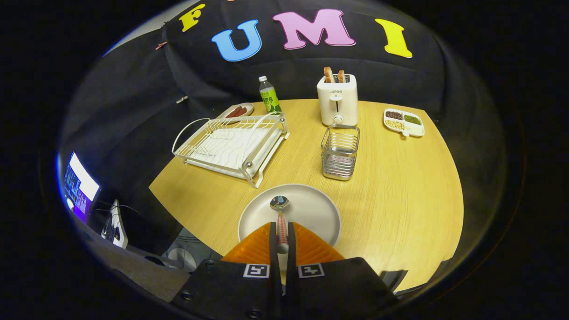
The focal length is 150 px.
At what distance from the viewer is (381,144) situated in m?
0.374

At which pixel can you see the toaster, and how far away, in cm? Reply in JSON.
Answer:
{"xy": [338, 99], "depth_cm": 38.1}

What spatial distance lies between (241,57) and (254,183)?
31.87 inches

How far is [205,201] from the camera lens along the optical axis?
390 millimetres

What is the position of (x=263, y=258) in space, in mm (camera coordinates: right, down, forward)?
(-13, 69, 74)

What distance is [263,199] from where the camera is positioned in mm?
338

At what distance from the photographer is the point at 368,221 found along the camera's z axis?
0.790 feet

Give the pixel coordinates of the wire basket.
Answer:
(339,152)

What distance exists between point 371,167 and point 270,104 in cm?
46.2

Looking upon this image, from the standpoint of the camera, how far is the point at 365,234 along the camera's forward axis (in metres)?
0.222

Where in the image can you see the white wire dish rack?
(231,146)

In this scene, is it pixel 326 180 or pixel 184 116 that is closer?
pixel 326 180

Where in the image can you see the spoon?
[280,208]

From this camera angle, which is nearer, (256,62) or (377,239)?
(377,239)

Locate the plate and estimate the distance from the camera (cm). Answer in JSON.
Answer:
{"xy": [318, 214], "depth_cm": 28.2}

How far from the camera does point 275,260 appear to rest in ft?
0.240

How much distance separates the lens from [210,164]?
413 millimetres

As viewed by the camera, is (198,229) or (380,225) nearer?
(380,225)

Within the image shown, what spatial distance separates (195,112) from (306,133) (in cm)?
101.1

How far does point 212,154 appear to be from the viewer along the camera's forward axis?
0.546 metres

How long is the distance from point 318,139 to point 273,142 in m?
0.140

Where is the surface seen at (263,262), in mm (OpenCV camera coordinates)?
(-12, 70, 70)
